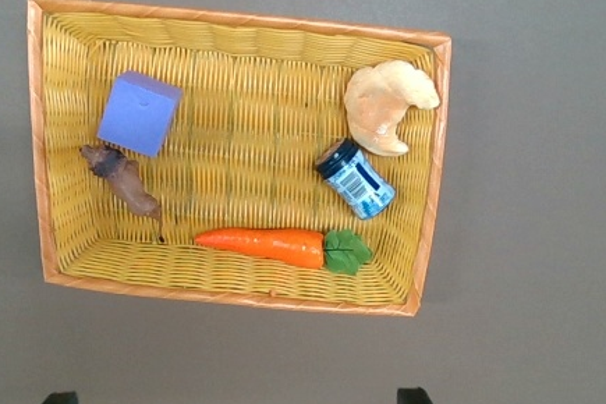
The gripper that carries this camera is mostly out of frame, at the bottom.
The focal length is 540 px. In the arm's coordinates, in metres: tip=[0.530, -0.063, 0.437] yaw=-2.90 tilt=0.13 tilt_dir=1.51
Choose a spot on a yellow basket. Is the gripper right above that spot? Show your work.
Yellow basket: at (262, 80)
Where the gripper would land: (277, 160)
Error right in the image ≈ -0.015 m
Error up in the image ≈ 0.085 m
Image right, in the arm's axes = (cos(yaw), sin(yaw)) = (cos(-2.90), sin(-2.90)) = (-0.971, -0.239)
Image up, in the arm's axes = (-sin(yaw), cos(yaw)) = (0.239, -0.971)
Move = error right × image right + error up × image up = -0.015 × (-0.971, -0.239) + 0.085 × (0.239, -0.971) = (0.035, -0.079) m
New position = tip + move = (0.530, -0.063) + (0.035, -0.079) = (0.565, -0.142) m
Length of the move = √(0.035² + (-0.079)²) = 0.086 m
Lined up (within 0.02 m)? 0.086 ≥ 0.02, so no
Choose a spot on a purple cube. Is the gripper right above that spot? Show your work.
Purple cube: at (141, 105)
Where the gripper would land: (277, 160)
Error right in the image ≈ -0.126 m
Error up in the image ≈ 0.064 m
Image right, in the arm's axes = (cos(yaw), sin(yaw)) = (cos(-2.90), sin(-2.90)) = (-0.971, -0.239)
Image up, in the arm's axes = (-sin(yaw), cos(yaw)) = (0.239, -0.971)
Move = error right × image right + error up × image up = -0.126 × (-0.971, -0.239) + 0.064 × (0.239, -0.971) = (0.138, -0.032) m
New position = tip + move = (0.530, -0.063) + (0.138, -0.032) = (0.668, -0.095) m
Length of the move = √(0.138² + (-0.032)²) = 0.142 m
Lined up (within 0.02 m)? 0.142 ≥ 0.02, so no
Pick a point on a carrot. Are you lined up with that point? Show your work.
Carrot: at (339, 251)
Where the gripper would land: (277, 160)
Error right in the image ≈ 0.066 m
Error up in the image ≈ -0.092 m
Image right, in the arm's axes = (cos(yaw), sin(yaw)) = (cos(-2.90), sin(-2.90)) = (-0.971, -0.239)
Image up, in the arm's axes = (-sin(yaw), cos(yaw)) = (0.239, -0.971)
Move = error right × image right + error up × image up = 0.066 × (-0.971, -0.239) + (-0.092) × (0.239, -0.971) = (-0.086, 0.074) m
New position = tip + move = (0.530, -0.063) + (-0.086, 0.074) = (0.444, 0.011) m
Length of the move = √((-0.086)² + 0.074²) = 0.113 m
Lined up (within 0.02 m)? 0.113 ≥ 0.02, so no
